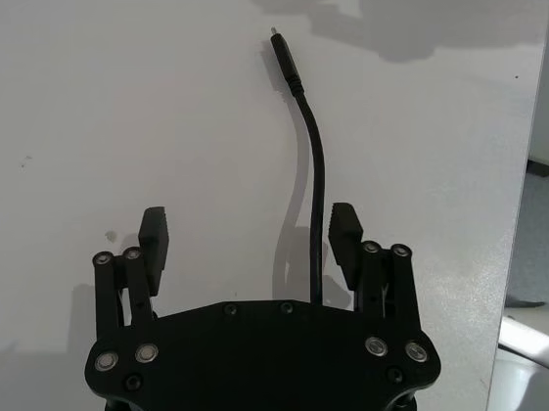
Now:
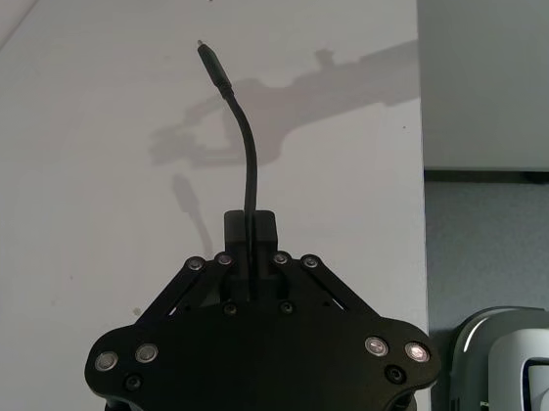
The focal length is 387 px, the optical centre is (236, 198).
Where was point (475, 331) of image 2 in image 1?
hidden
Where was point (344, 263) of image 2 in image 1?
[414, 231]
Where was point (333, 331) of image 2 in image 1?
on the gripper
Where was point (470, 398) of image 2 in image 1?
hidden
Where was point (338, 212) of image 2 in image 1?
[418, 163]
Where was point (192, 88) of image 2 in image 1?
out of view
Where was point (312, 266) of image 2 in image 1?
on the gripper
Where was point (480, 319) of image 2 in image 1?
hidden
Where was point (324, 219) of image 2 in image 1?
[399, 167]
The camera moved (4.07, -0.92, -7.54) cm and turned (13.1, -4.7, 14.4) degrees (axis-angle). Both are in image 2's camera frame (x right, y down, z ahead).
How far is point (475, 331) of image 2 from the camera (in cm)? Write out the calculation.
Same point in image 1: hidden, so can't triangulate
Depth ≈ 93.7 cm
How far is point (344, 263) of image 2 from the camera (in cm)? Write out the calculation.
Same point in image 1: (414, 231)
Lens distortion: small
With the camera's turn undone = (414, 231) rotated by (-13.1, 4.7, -14.4) degrees = (475, 272)
Parallax in x = 475 - 344 = 131 px
Pixels from centre = 475 - 236 = 239 px
Depth = (focal length × move right - pixels from centre × move ahead) / parallax = (387 × 4.07 - 239 × (-7.54)) / 131 = (1575.09 - (-1802.06)) / 131 = 3377.15 / 131 = 25.8 cm
